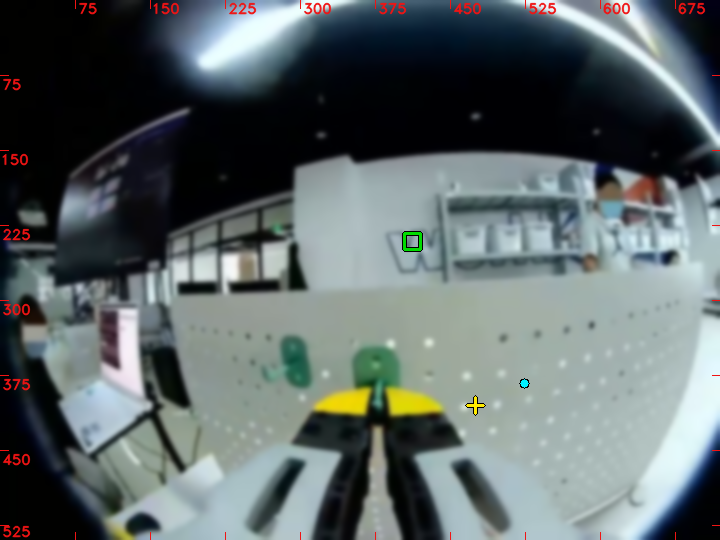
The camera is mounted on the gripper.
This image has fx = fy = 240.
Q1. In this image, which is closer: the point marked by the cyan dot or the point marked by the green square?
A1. point marked by the cyan dot

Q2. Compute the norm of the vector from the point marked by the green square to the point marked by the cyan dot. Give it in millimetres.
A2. 2564

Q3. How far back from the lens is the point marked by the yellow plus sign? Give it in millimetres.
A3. 140

